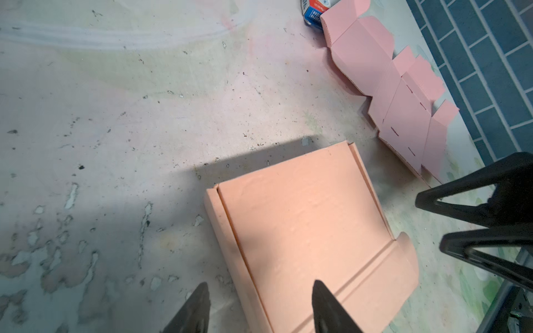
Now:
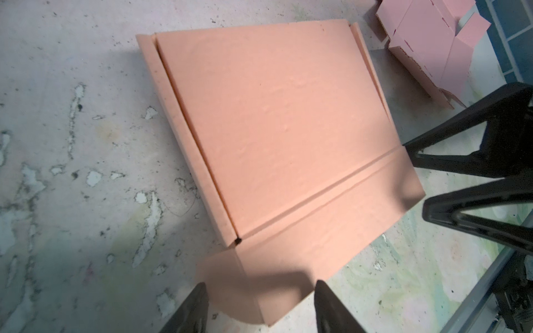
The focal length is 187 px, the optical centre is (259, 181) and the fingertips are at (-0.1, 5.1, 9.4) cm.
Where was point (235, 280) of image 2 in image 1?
out of view
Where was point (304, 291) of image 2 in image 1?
out of view
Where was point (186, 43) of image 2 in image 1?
[238, 187]
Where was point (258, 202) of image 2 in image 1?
[288, 312]
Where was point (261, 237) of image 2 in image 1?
out of view
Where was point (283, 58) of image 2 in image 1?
[303, 183]
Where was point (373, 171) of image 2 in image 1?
[373, 267]
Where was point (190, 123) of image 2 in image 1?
[242, 250]
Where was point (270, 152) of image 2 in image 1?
[298, 265]
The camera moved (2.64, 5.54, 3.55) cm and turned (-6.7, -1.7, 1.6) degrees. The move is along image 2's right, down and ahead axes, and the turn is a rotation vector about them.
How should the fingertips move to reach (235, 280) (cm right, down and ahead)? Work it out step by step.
Same point in image 1: out of view, so can't triangulate
Depth ~ 9.4 cm
Right of the camera ~ -1.2 cm
Down from the camera ~ 4.6 cm
Offset = (right, down, depth) - fingertips = (-1.2, 4.6, 9.4) - (-0.1, 5.1, 9.4) = (-1.1, -0.5, 0.0) cm
Would closing now pinch that exact spot? yes
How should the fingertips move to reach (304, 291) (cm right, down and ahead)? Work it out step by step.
Same point in image 1: out of view, so can't triangulate
Depth ~ 9.7 cm
Right of the camera ~ 2.4 cm
Down from the camera ~ 5.3 cm
Offset = (right, down, depth) - fingertips = (2.4, 5.3, 9.7) - (-0.1, 5.1, 9.4) = (2.5, 0.2, 0.3) cm
Would closing now pinch that exact spot? maybe
